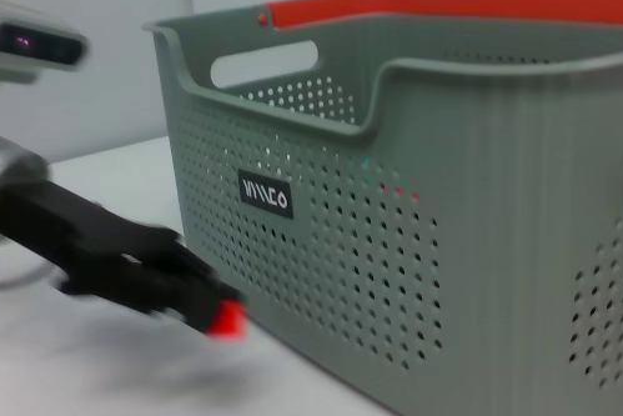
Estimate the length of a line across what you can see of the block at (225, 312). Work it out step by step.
Physical span: about 2.1 cm
Edge pixels: (225, 300), (225, 337)
Span in the image = 337 - 300 = 37 px
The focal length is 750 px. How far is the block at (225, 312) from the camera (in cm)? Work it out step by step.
Distance = focal length * physical span / span in the image = 750 * 2.1 / 37 = 42.6 cm
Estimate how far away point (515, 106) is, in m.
0.30
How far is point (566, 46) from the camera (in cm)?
55.0
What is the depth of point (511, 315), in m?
0.34
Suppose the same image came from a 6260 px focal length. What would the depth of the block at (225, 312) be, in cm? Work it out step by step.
Distance = focal length * physical span / span in the image = 6260 * 2.1 / 37 = 355.3 cm
